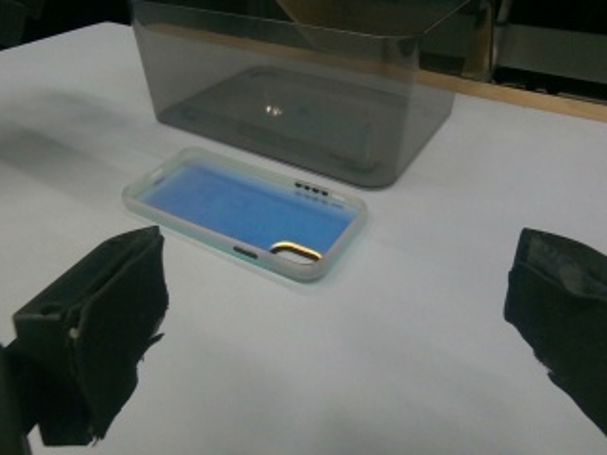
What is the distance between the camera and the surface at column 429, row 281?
From where the picture was taken, the surface at column 429, row 281 is about 21.7 cm away.

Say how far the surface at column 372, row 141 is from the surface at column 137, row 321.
From the surface at column 372, row 141 to the surface at column 137, row 321 it is 20.7 cm.

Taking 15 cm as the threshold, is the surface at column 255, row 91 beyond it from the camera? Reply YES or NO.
YES

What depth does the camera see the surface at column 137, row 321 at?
From where the picture was taken, the surface at column 137, row 321 is about 7.5 cm away.

